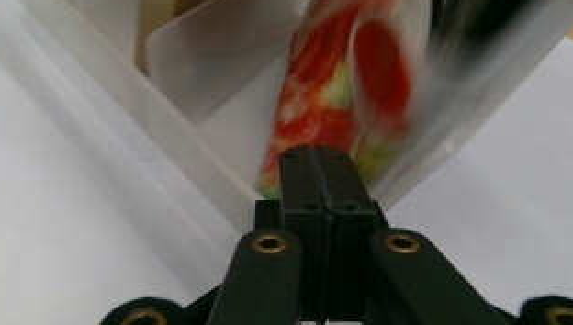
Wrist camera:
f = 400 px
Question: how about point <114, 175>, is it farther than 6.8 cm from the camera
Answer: yes

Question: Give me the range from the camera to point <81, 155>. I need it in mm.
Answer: about 170 mm

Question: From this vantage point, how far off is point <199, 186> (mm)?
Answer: about 165 mm

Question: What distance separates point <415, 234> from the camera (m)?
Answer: about 0.074 m

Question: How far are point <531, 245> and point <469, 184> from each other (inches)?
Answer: about 1.5 in

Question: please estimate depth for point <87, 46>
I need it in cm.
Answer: about 16.0 cm

